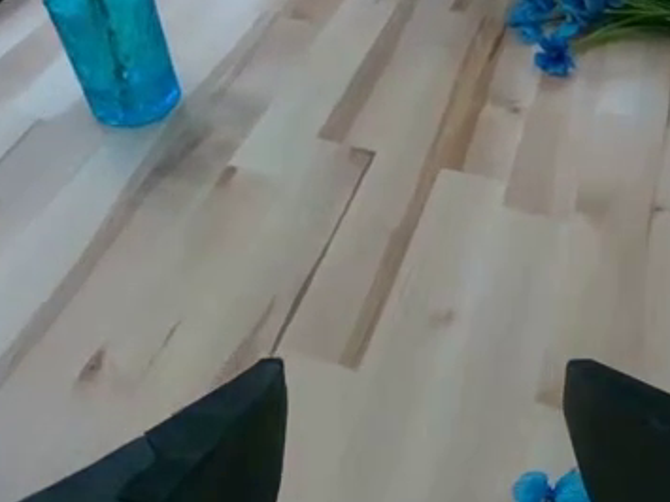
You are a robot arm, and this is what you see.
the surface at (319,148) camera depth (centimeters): 40.9
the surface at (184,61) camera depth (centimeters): 47.7
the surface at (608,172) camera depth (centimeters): 38.5
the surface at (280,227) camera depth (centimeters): 36.7
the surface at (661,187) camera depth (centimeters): 37.5
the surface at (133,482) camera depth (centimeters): 6.4
